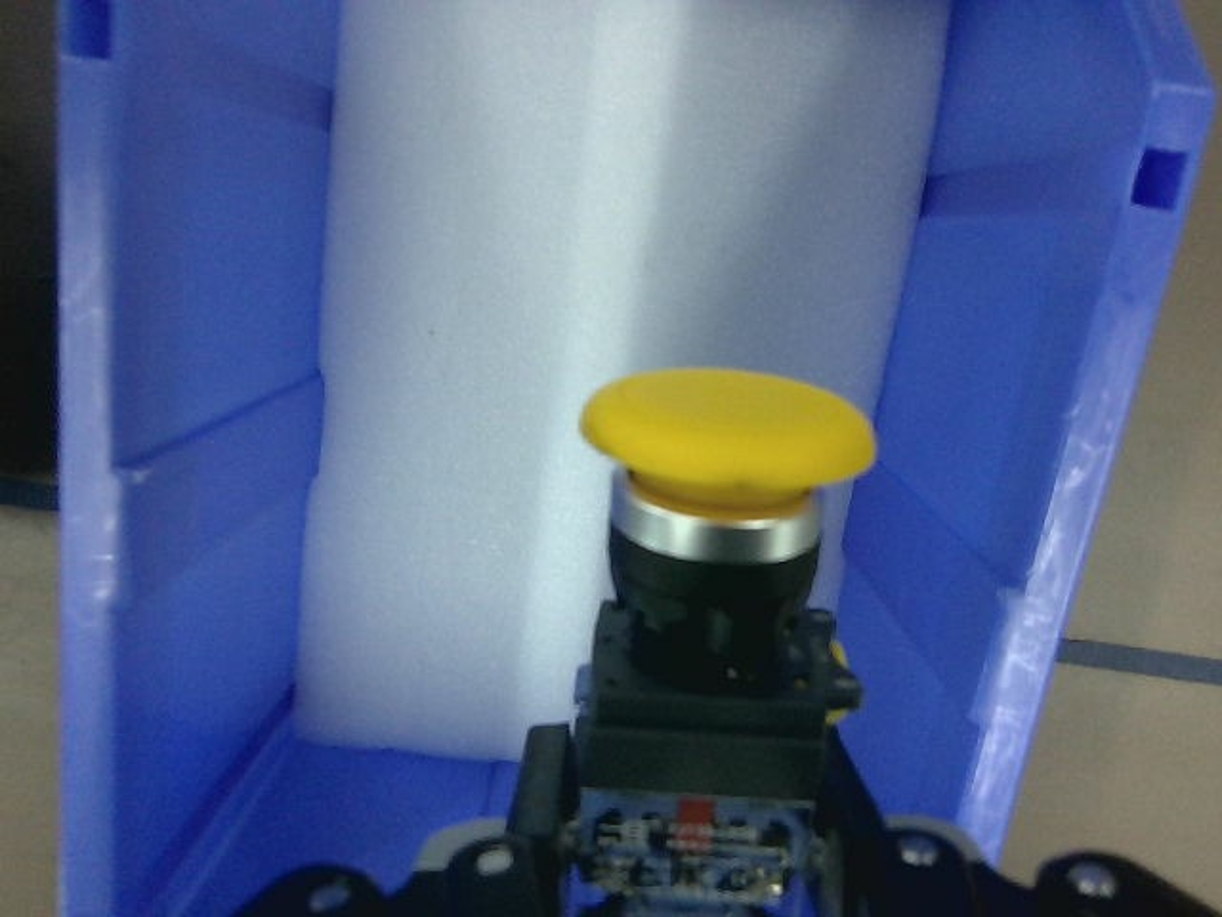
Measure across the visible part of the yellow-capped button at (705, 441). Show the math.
Real size ≈ 4.2 cm
Edge pixels: (589, 441), (873, 441)
Size in pixels = 873 − 589 = 284 px
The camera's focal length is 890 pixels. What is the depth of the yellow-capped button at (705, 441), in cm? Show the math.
Depth = focal length × real size ÷ size in pixels = 890 × 4.2 ÷ 284 = 13.2 cm
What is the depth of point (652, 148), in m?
0.26
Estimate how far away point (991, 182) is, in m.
0.22
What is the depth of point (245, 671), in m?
0.26
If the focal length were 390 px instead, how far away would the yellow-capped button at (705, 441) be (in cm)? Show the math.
Depth = focal length × real size ÷ size in pixels = 390 × 4.2 ÷ 284 = 5.8 cm
